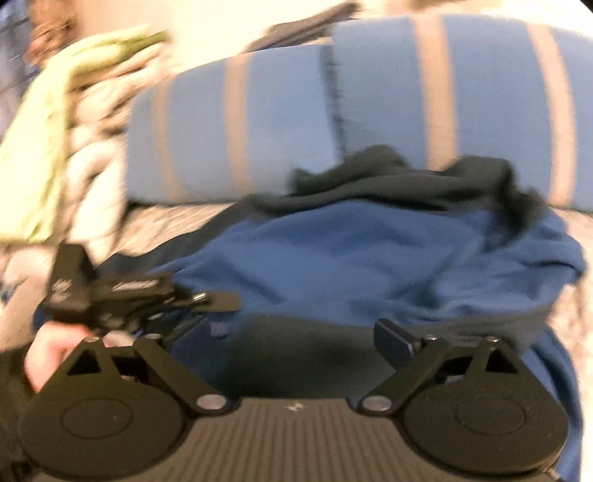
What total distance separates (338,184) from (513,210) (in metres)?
0.266

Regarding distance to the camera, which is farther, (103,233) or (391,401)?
(103,233)

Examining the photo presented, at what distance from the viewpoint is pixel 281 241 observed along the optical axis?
403 millimetres

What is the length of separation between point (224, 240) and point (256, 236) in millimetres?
47

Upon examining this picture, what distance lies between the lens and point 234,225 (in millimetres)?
463

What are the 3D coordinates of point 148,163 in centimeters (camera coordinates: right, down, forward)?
(-39.7, -21.2, 66.9)

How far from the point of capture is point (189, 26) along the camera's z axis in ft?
2.527

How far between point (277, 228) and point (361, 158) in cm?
15.9

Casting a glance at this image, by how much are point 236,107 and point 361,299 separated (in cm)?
46.2

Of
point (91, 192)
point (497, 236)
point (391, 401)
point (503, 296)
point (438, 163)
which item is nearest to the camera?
point (391, 401)

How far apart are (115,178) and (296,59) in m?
0.545

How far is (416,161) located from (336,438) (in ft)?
1.487

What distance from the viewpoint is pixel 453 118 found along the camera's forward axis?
361 millimetres

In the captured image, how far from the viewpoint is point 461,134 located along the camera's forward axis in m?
0.364

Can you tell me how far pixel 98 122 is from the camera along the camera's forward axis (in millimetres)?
602

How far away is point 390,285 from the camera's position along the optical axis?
317mm

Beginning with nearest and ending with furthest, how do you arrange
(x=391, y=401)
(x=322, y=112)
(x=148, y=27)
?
(x=391, y=401) → (x=322, y=112) → (x=148, y=27)

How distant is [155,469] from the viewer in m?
0.033

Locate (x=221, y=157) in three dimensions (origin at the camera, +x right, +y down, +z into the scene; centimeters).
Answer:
(-16.3, -18.3, 58.8)

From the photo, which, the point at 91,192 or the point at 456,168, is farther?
the point at 91,192

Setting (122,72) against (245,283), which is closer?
(245,283)

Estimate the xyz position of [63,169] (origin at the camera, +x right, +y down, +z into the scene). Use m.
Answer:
(-0.561, -0.179, 0.492)

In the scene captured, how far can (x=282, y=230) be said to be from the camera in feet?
1.363
